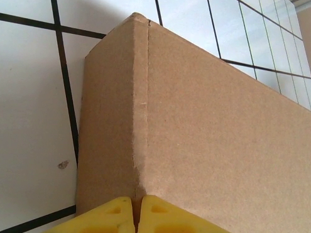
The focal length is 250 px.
Find how much the paper box at pixel x=204, y=125 is above or below the end effector axis, per the wrist camera. [cm] Tell me briefly.
Answer:
Target offset 1.2 centimetres up.
How much do the fingers need to go left or right to get in line with the paper box at pixel x=204, y=125, in cm? Tell me briefly.
Answer:
Probably 3.8 centimetres right.
i need the depth for the paper box at pixel x=204, y=125
[cm] Tell me briefly.
Answer:
Close to 13.0 centimetres.
